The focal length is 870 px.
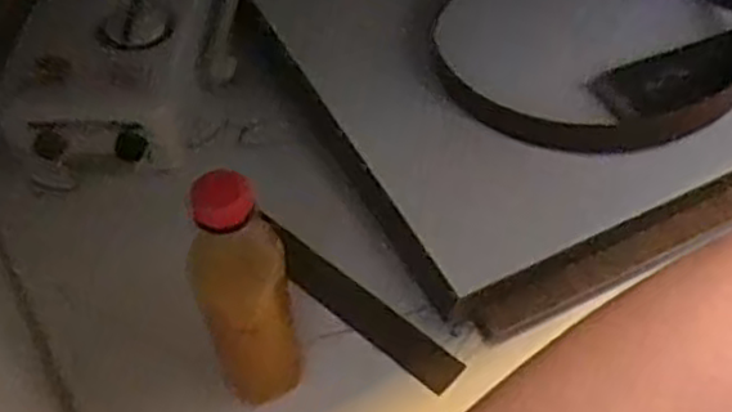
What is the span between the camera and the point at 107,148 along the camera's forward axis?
2.191ft

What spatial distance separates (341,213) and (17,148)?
0.25 metres

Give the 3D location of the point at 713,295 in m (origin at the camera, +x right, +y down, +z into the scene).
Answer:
(0.106, 0.027, 0.260)

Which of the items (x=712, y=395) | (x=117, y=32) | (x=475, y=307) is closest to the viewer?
(x=712, y=395)

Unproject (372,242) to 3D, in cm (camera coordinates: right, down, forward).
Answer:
(0.5, 2.6, 61.5)

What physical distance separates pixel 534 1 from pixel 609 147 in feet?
0.63

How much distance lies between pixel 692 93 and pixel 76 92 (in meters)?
0.46

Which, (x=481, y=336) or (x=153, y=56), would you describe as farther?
(x=153, y=56)

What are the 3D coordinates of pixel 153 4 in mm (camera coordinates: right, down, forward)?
(-161, -153, 665)

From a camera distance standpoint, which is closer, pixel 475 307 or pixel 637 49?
pixel 475 307

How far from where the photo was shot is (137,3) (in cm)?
66.2

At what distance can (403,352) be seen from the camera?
1.899 ft

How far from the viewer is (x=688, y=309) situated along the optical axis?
0.27 meters

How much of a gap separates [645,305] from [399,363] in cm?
31.1

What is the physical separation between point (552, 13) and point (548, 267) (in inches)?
10.77

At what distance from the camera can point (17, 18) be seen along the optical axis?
2.118 ft

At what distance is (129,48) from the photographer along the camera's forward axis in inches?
26.40

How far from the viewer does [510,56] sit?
2.379ft

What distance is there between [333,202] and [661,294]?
378 mm

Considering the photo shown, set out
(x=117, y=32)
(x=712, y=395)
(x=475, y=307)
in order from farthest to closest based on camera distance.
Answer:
(x=117, y=32)
(x=475, y=307)
(x=712, y=395)

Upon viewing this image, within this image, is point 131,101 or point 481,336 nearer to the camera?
point 481,336

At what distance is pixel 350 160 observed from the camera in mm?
634

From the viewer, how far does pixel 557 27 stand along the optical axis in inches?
28.87
